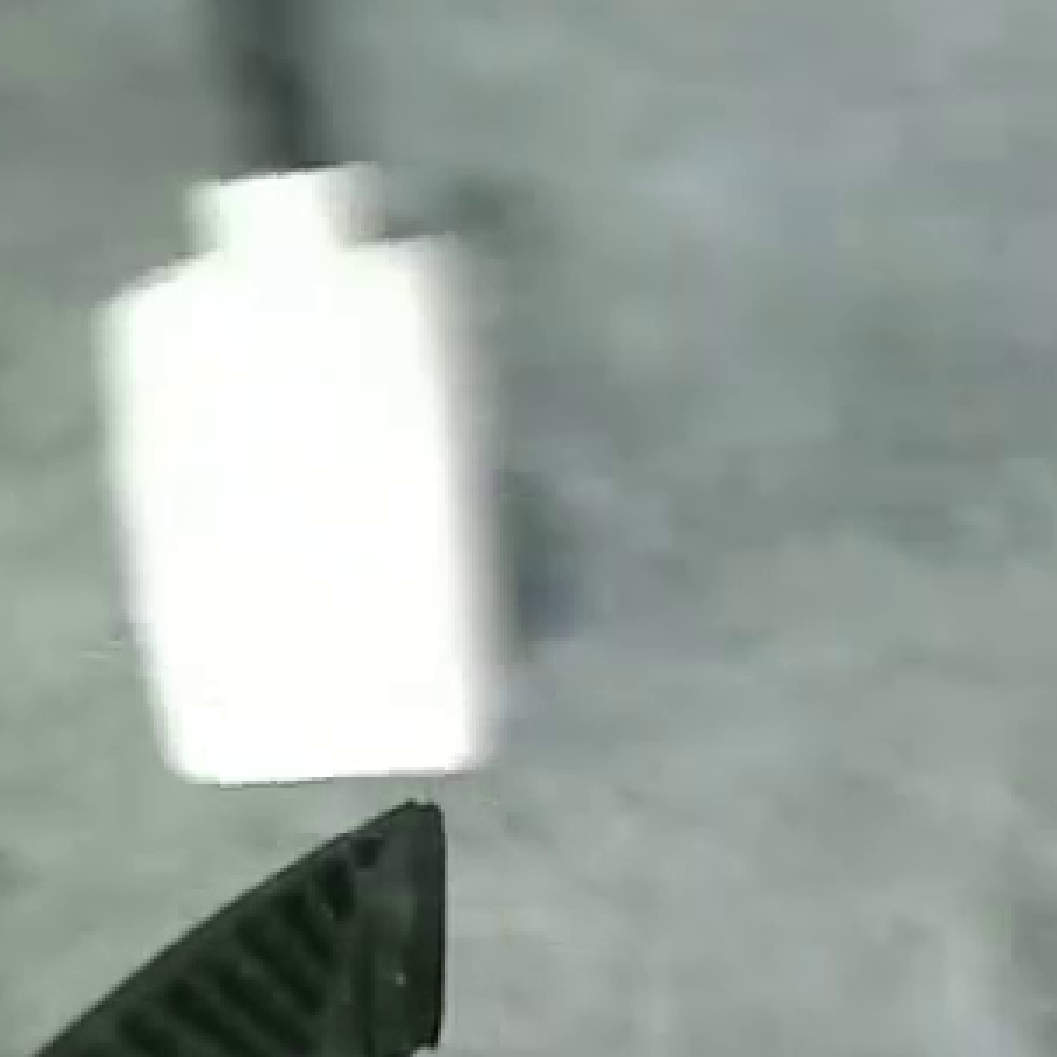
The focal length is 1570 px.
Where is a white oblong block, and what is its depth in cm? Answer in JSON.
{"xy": [306, 491], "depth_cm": 14.1}
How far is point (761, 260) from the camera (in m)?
0.15
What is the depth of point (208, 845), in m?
0.18
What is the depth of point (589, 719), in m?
0.17
